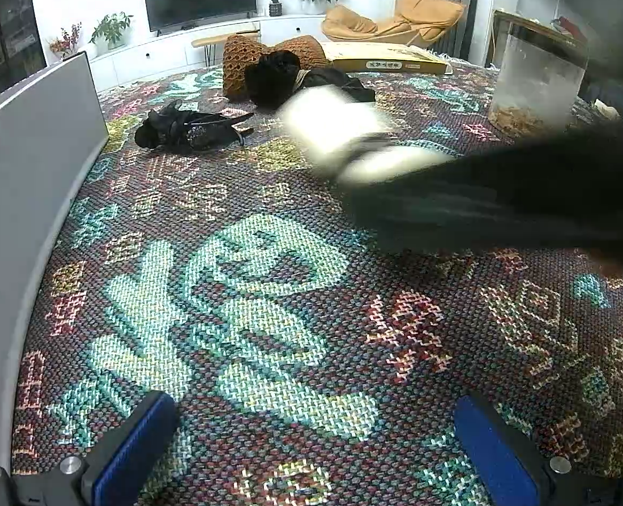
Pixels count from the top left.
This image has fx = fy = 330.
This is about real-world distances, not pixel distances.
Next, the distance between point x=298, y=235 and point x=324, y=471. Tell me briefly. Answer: roughly 4.4 inches
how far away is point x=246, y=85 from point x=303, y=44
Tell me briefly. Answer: Just about 3.3 inches.
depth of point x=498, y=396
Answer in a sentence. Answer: It's 4.2 inches away.
